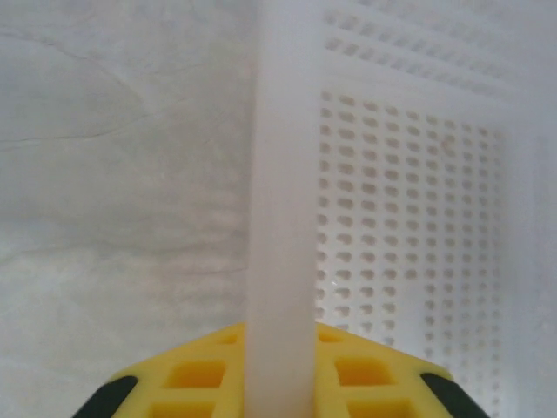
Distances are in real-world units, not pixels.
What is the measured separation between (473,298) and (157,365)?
0.637 ft

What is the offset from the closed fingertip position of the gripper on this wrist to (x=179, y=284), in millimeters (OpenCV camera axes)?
(-43, -2, 62)

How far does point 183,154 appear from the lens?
0.516 ft

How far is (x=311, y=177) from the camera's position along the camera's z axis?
7.3cm

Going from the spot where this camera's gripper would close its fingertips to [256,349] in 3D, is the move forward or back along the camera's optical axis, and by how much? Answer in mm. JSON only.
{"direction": "back", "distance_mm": 28}

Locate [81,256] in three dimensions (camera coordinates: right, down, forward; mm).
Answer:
(-79, 19, 139)

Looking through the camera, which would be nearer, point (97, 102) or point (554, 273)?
point (97, 102)

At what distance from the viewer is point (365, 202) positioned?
0.18 metres

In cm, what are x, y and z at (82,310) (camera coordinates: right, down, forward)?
(-7.8, 4.1, 13.9)

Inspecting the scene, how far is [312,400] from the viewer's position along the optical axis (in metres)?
0.06

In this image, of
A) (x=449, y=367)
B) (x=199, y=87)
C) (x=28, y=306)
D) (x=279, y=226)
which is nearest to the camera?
(x=279, y=226)

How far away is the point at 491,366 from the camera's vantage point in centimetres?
20.2

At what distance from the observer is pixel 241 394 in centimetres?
6.0

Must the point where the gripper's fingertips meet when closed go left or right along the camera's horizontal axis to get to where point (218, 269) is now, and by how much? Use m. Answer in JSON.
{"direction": "left", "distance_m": 0.027}

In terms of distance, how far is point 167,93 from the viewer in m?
0.15

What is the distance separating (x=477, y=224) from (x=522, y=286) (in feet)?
0.17

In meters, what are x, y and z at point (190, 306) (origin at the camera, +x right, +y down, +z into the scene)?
(-0.038, 0.044, 0.156)

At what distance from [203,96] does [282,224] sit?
0.11 m

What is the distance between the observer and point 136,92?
150 mm

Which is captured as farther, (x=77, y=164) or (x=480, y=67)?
(x=480, y=67)

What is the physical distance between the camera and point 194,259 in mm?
157

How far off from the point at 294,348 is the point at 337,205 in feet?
0.37

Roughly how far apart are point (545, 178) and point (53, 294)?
0.28 metres

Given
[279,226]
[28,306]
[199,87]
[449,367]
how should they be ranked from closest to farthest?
[279,226] < [28,306] < [199,87] < [449,367]

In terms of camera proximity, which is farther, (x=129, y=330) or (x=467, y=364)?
(x=467, y=364)

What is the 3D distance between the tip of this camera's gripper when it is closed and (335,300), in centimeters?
8.3

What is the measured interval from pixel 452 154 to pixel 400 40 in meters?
0.07
